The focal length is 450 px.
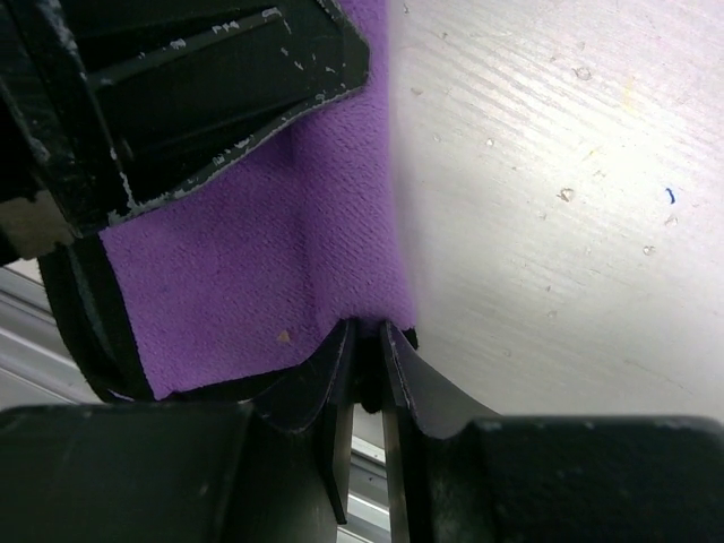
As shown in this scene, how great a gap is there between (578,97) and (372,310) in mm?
90

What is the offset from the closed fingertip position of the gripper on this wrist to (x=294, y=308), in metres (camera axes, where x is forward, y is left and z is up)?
(0.009, 0.026, 0.007)

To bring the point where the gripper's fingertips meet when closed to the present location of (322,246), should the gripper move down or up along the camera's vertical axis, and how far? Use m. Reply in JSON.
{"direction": "up", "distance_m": 0.028}

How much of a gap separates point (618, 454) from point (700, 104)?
140mm

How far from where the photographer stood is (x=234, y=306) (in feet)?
0.527

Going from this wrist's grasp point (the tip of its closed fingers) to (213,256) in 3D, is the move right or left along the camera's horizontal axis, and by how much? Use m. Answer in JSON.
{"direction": "left", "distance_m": 0.054}

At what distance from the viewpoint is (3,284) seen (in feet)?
0.600

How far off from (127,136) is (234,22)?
0.032 meters

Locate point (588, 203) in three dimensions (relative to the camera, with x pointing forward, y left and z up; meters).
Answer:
(0.141, -0.069, 0.024)

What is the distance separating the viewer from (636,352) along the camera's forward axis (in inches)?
5.92

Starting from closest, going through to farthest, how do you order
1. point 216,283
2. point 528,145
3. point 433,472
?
point 433,472 < point 528,145 < point 216,283

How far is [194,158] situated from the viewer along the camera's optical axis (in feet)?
0.296

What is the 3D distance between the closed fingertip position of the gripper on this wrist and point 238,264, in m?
0.052

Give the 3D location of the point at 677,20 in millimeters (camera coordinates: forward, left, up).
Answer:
(125, -87, 73)

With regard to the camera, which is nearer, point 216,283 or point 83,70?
point 83,70

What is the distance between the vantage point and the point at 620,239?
14.2 centimetres

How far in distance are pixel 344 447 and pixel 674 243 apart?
0.120 m

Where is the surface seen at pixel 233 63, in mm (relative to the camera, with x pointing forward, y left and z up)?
(91, 28, 44)

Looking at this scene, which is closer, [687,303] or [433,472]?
[433,472]

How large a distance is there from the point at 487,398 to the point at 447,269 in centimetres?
5.1

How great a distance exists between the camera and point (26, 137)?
0.205 ft

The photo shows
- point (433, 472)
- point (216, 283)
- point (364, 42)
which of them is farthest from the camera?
point (216, 283)

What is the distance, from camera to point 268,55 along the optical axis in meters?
0.097

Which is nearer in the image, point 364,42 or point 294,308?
point 364,42

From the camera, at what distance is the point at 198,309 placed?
16.1 centimetres

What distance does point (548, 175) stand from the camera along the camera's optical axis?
0.140 m

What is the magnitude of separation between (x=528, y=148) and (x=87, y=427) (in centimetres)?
13.8
